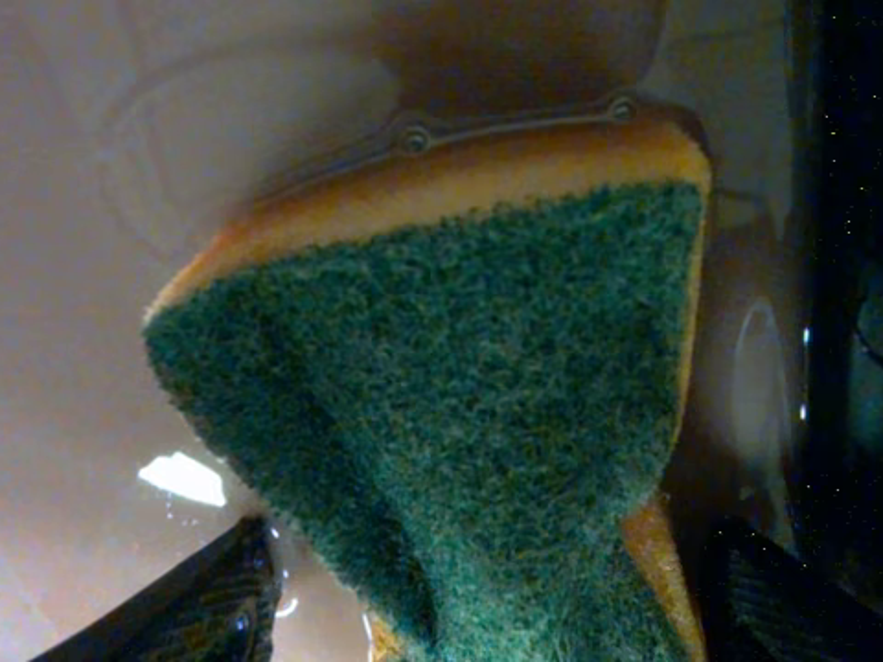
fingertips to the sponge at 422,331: 0.040 meters
